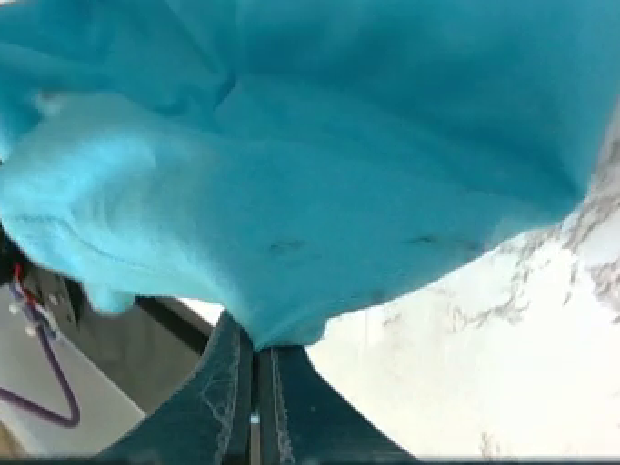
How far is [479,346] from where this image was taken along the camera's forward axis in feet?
0.750

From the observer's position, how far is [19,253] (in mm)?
513

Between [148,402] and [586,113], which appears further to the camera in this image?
[148,402]

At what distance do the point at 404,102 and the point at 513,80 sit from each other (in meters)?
0.031

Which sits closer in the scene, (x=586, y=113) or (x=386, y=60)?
(x=586, y=113)

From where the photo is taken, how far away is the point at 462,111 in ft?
0.595

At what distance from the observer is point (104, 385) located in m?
0.533

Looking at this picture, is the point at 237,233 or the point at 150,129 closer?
the point at 237,233

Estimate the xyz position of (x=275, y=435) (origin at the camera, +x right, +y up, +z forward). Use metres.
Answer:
(-0.004, -0.024, 0.085)

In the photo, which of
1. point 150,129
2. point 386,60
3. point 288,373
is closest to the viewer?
point 288,373

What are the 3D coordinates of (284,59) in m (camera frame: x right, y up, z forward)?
(-0.008, 0.052, 0.212)

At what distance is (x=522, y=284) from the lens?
0.668ft

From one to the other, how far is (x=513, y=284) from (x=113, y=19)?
0.162 meters

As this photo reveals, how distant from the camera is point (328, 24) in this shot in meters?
0.198

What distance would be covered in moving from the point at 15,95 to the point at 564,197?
0.531 ft

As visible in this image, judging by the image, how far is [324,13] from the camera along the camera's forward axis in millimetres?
197

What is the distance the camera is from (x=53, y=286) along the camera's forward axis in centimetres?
49.7

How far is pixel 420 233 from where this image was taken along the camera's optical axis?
0.518ft

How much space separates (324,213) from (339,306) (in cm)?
2.4

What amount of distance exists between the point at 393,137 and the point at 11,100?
119 mm

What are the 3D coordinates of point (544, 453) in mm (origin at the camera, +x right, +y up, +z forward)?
(75, -70, 231)

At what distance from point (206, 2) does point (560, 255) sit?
132mm

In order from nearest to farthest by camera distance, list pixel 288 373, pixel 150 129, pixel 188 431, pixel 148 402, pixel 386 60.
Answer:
pixel 188 431, pixel 288 373, pixel 150 129, pixel 386 60, pixel 148 402
